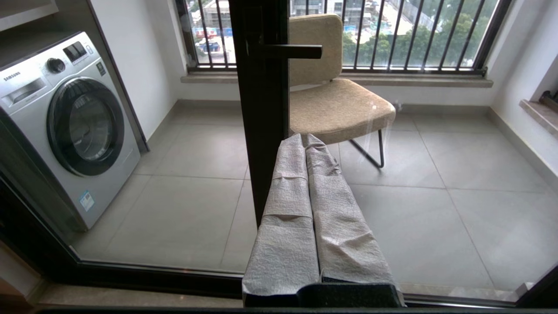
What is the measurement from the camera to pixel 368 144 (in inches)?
73.72

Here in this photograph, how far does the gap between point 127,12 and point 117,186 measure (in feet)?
3.323

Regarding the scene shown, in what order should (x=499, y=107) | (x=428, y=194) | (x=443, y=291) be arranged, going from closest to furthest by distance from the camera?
1. (x=443, y=291)
2. (x=428, y=194)
3. (x=499, y=107)

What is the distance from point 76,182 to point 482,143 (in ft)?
7.603

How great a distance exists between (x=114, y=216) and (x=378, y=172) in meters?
1.499

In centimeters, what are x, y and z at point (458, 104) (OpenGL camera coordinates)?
(130.4, 44.4, -205.7)

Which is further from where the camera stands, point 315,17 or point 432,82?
point 432,82

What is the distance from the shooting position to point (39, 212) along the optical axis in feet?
3.437

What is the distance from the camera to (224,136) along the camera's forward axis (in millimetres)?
1982

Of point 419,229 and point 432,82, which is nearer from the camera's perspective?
point 419,229

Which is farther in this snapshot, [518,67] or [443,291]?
[518,67]

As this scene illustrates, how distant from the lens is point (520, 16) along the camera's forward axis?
1.719 metres

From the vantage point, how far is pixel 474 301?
1.076 meters

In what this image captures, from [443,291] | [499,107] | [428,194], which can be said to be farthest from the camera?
[499,107]

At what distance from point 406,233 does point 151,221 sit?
1.292 meters

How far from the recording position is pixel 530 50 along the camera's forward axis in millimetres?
1737

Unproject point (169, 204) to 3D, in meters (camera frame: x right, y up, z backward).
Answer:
(-0.611, -0.218, -1.573)

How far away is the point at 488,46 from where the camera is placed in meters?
1.906

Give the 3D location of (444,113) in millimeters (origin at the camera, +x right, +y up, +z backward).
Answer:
(1201, 383, -2058)

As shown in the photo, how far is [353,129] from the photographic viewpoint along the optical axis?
4.683 ft

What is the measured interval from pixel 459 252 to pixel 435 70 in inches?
52.99

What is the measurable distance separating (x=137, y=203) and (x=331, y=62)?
1409 millimetres

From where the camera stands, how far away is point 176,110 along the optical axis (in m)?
2.211
